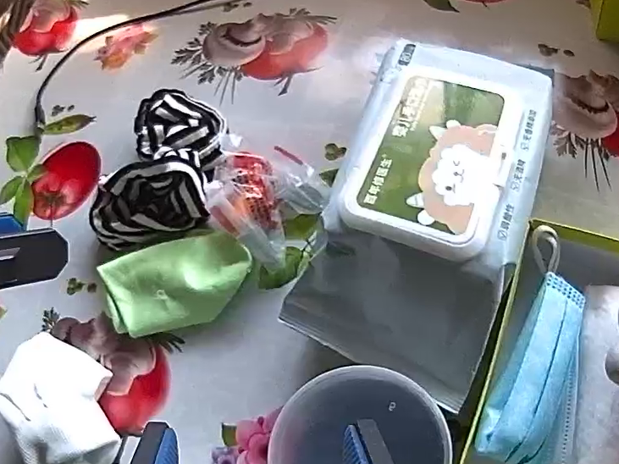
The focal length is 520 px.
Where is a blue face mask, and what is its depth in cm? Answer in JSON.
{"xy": [533, 404], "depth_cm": 19.0}
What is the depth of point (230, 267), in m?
0.276
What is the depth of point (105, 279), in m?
0.291
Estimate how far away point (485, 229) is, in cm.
19.2
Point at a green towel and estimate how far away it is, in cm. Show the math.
Position in the image: (170, 285)
Edges: (169, 242), (188, 325)
Apparent size = √((188 − 169)² + (325 − 242)²) = 85 px
Actual size ≈ 4.8 cm
Distance from the camera = focal length × actual size / apparent size = 520 × 4.8 / 85 = 29.4 cm
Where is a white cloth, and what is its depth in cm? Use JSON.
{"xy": [47, 392], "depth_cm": 27.1}
